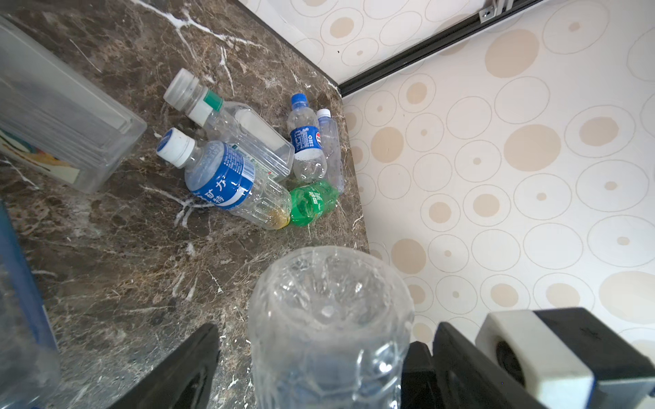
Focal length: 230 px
When painting this scene from back to front, would the green bottle at (315, 198) be painted after the blue-capped bottle at (223, 179)?
[a] yes [b] no
Answer: b
Moving straight from the camera at a steady speed, which of the green bottle at (315, 198) or the blue-capped bottle at (223, 179) would be reached later?
[a] the blue-capped bottle [b] the green bottle
Answer: b
